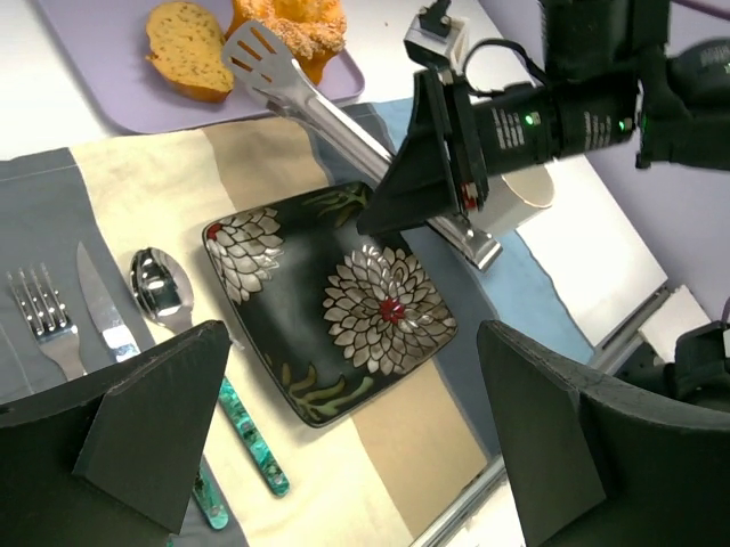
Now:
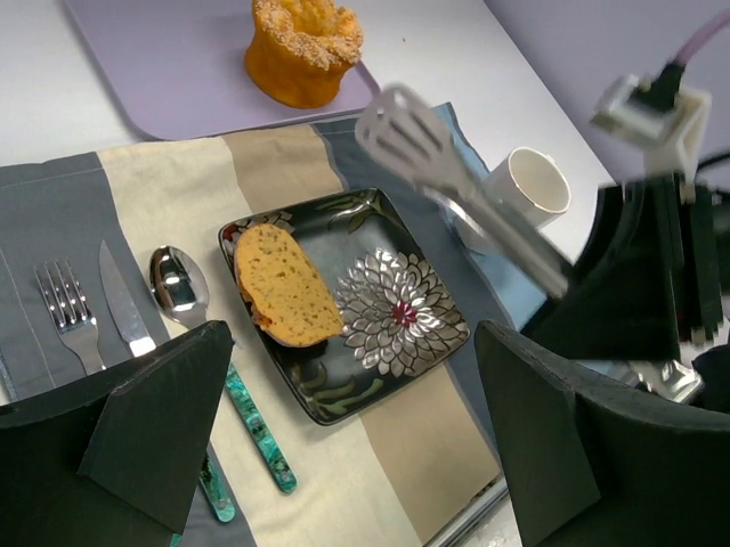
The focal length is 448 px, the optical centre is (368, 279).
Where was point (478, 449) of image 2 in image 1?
[467, 443]
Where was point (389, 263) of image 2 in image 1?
[376, 259]
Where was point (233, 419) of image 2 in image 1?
[223, 425]
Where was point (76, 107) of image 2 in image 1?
[45, 99]
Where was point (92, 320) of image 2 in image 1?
[73, 328]
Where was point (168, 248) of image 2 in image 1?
[150, 250]
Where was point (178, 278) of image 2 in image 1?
[162, 282]
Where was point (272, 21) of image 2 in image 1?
[252, 6]
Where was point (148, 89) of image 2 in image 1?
[122, 79]
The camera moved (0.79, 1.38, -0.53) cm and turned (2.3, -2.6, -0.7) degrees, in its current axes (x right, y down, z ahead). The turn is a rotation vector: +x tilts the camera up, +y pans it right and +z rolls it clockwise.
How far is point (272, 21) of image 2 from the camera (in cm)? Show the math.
Same point in image 1: (252, 6)
Lens distortion: small
With the camera's turn undone = (252, 6) rotated by (-2.3, 2.6, 0.7) degrees = (279, 32)
Shift in y = 32 - 21 = 11 px
Pixels from centre = 32 - 279 = -247 px
Depth = (focal length * move down - pixels from centre * move ahead) / shift = (448 * 1.38 - (-247) * (-0.53)) / 11 = (618.24 - 130.91) / 11 = 487.33 / 11 = 44.3 cm
